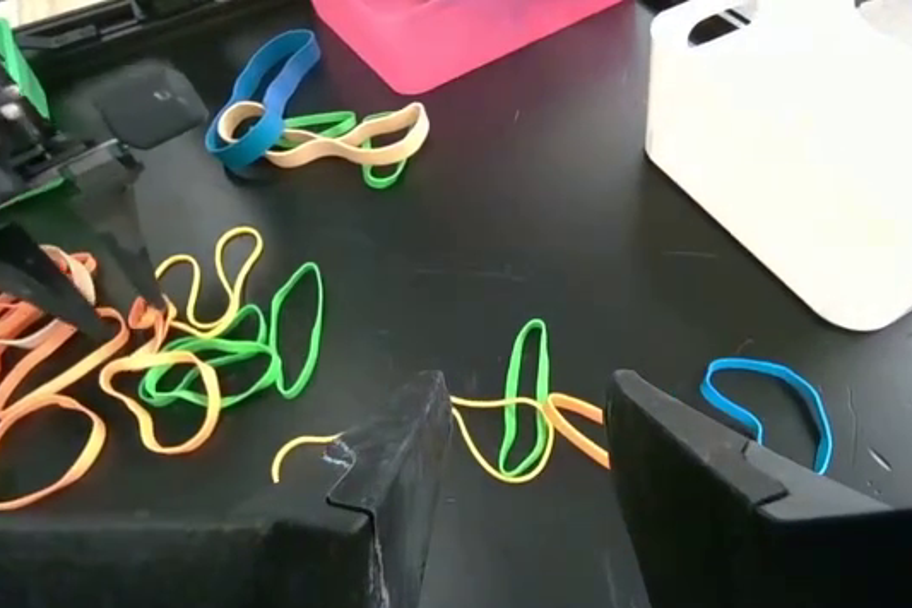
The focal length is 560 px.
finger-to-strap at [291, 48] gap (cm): 43.3
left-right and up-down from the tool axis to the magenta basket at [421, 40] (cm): left 5.2, up 9.1
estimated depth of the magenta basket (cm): 37.5
